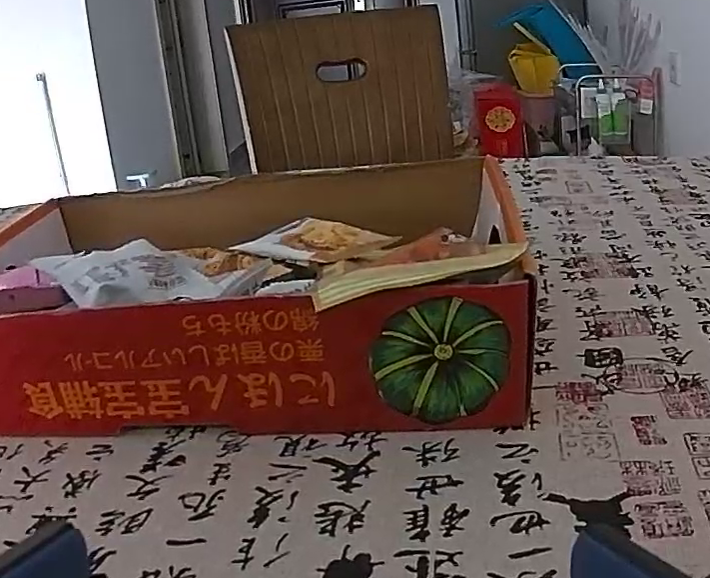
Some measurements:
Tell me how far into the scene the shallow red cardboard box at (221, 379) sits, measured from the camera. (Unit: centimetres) Roughly 32.0 centimeters.
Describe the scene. An open red box filled with packaged items sits on a table covered with a cloth printed with dark calligraphy and red seal marks. Behind it is a brown chair back with a cut-out handle hole. Further back, there is a bright doorway or window on the left and assorted household items on the right.
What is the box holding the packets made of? It seems to be made of cardboard.
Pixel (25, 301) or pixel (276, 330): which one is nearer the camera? Pixel (276, 330).
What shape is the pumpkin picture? Roughly round
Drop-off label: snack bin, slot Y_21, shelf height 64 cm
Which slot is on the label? The label gives slot Y_21.
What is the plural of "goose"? Geese
